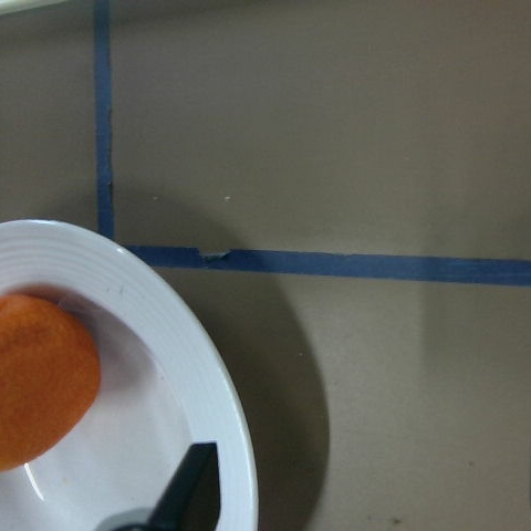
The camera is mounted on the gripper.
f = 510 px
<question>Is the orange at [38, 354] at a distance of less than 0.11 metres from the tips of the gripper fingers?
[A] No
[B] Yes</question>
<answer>A</answer>
